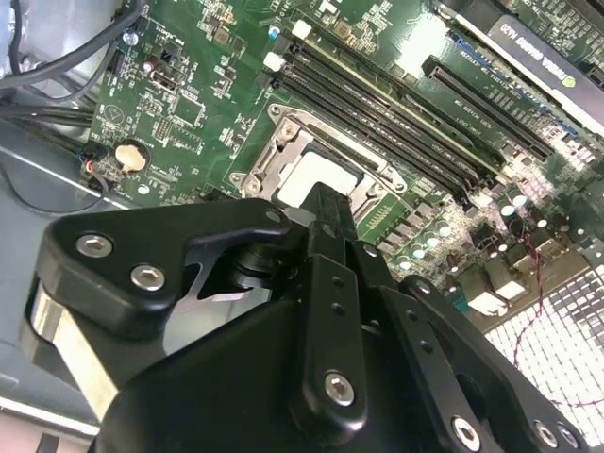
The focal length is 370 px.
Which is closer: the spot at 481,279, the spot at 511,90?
the spot at 511,90
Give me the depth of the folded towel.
no folded towel in this image
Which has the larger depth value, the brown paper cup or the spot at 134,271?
no brown paper cup in view
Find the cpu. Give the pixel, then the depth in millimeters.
326,174, 239 mm
